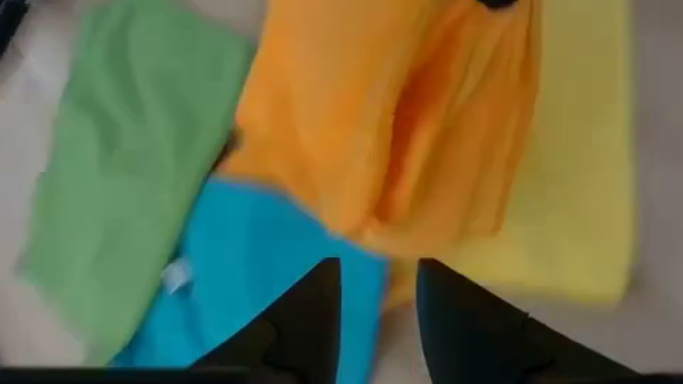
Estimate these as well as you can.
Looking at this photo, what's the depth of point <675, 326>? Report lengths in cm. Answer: 22.2 cm.
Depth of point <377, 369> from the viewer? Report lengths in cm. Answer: 29.0 cm.
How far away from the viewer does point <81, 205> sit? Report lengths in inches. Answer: 16.2 in.
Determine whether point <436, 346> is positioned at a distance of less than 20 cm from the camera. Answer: Yes.
